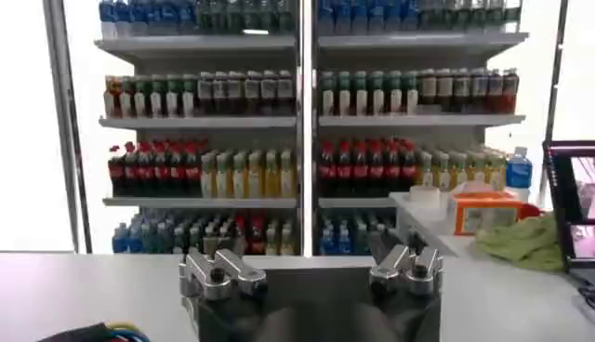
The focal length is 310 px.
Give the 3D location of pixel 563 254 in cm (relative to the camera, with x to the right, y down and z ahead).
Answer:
(47.8, 14.0, 55.4)

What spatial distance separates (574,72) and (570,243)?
61.76 inches

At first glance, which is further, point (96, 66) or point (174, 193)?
point (96, 66)

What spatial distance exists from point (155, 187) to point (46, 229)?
1425mm

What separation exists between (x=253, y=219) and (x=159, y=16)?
1006mm

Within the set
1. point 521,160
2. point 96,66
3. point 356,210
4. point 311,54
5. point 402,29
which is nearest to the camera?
point 521,160

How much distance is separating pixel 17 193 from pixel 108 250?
746 millimetres

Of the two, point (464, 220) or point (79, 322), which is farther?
point (464, 220)

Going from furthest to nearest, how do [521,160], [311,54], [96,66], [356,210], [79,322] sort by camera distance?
[96,66], [356,210], [311,54], [521,160], [79,322]

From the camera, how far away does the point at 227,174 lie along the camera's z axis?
4.537 ft

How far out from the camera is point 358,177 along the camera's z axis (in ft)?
4.46

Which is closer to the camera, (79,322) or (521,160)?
(79,322)

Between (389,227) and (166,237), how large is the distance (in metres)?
1.02

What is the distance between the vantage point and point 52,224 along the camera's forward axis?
7.127ft

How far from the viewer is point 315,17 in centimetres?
120.5

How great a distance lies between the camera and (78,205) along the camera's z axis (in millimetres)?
2089

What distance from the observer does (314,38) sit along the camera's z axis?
47.26 inches

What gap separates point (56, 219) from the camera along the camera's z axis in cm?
216.4

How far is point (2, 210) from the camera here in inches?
85.48

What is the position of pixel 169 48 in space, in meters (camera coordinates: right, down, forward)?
(-0.575, -0.560, 1.338)

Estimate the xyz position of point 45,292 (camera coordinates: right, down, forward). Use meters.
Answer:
(-0.419, 0.189, 0.499)

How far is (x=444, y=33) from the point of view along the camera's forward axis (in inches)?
51.34

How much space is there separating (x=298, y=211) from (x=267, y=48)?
0.73 m
